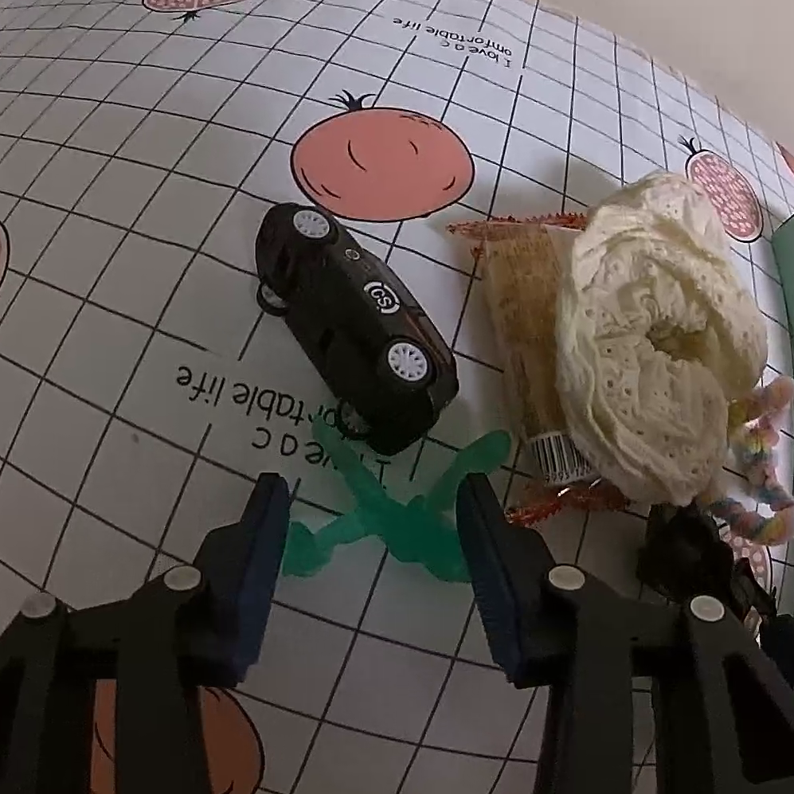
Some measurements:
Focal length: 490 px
Prompt: Suppose a toss meant for the flat green X-shaped toy hit the wrapped snack instead. Did it go wide to the right or left of the target, as seen by the camera?
a. left
b. right
Response: b. right

Prompt: If a vertical line is drawn on the image halfway between the flat green X-shaped toy and the wrapped snack, is the flat green X-shaped toy to its right or left?
a. left
b. right
Response: a. left

Prompt: Would a line sliding down from the top of the photo reach the wrapped snack before the flat green X-shaped toy?
a. no
b. yes
Response: b. yes

